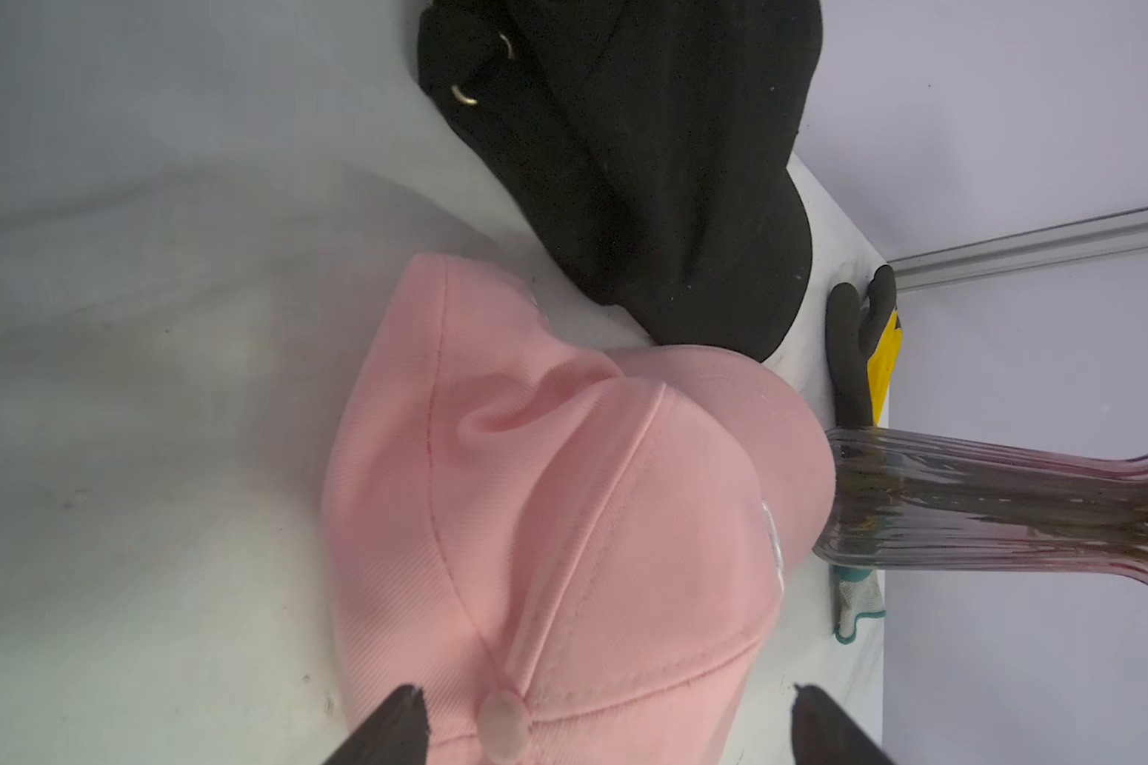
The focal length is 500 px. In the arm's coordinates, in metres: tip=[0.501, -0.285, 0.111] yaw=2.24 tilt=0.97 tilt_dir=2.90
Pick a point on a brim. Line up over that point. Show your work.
Brim: pixel (756, 406)
Where the gripper would land: (526, 676)
Gap right in the picture ≈ 0.157 m
Gap up in the picture ≈ 0.072 m
Picture right, in the arm's axes = (cos(yaw), sin(yaw)) = (cos(2.24), sin(2.24)) = (-0.620, 0.784)
Picture up, in the arm's axes = (-sin(yaw), cos(yaw)) = (-0.784, -0.620)
Move = gap right × picture right + gap up × picture up = 0.157 × (-0.620, 0.784) + 0.072 × (-0.784, -0.620) = (-0.154, 0.078) m
New position = tip + move = (0.501, -0.285) + (-0.154, 0.078) = (0.347, -0.207) m
Length of the move = √((-0.154)² + 0.078²) = 0.173 m
Lined up to begin with (within 0.02 m)? 0.173 ≥ 0.02, so no
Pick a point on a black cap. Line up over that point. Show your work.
Black cap: pixel (628, 103)
Where the gripper would land: (526, 676)
Gap right in the picture ≈ 0.025 m
Gap up in the picture ≈ 0.135 m
Picture right, in the arm's axes = (cos(yaw), sin(yaw)) = (cos(2.24), sin(2.24)) = (-0.620, 0.784)
Picture up, in the arm's axes = (-sin(yaw), cos(yaw)) = (-0.784, -0.620)
Move = gap right × picture right + gap up × picture up = 0.025 × (-0.620, 0.784) + 0.135 × (-0.784, -0.620) = (-0.121, -0.064) m
New position = tip + move = (0.501, -0.285) + (-0.121, -0.064) = (0.380, -0.349) m
Length of the move = √((-0.121)² + (-0.064)²) = 0.137 m
Lined up to begin with (within 0.02 m)? 0.137 ≥ 0.02, so no
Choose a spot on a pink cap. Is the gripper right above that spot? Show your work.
Pink cap: pixel (559, 489)
Where the gripper would land: (526, 676)
Gap right in the picture ≈ 0.011 m
Gap up in the picture ≈ 0.040 m
Picture right, in the arm's axes = (cos(yaw), sin(yaw)) = (cos(2.24), sin(2.24)) = (-0.620, 0.784)
Picture up, in the arm's axes = (-sin(yaw), cos(yaw)) = (-0.784, -0.620)
Move = gap right × picture right + gap up × picture up = 0.011 × (-0.620, 0.784) + 0.040 × (-0.784, -0.620) = (-0.038, -0.016) m
New position = tip + move = (0.501, -0.285) + (-0.038, -0.016) = (0.463, -0.301) m
Length of the move = √((-0.038)² + (-0.016)²) = 0.041 m
Lined up (within 0.02 m)? 0.041 ≥ 0.02, so no
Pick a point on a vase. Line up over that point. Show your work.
Vase: pixel (939, 504)
Where the gripper would land: (526, 676)
Gap right in the picture ≈ 0.316 m
Gap up in the picture ≈ 0.019 m
Picture right, in the arm's axes = (cos(yaw), sin(yaw)) = (cos(2.24), sin(2.24)) = (-0.620, 0.784)
Picture up, in the arm's axes = (-sin(yaw), cos(yaw)) = (-0.784, -0.620)
Move = gap right × picture right + gap up × picture up = 0.316 × (-0.620, 0.784) + 0.019 × (-0.784, -0.620) = (-0.211, 0.236) m
New position = tip + move = (0.501, -0.285) + (-0.211, 0.236) = (0.290, -0.049) m
Length of the move = √((-0.211)² + 0.236²) = 0.317 m
Lined up to begin with (within 0.02 m)? 0.317 ≥ 0.02, so no
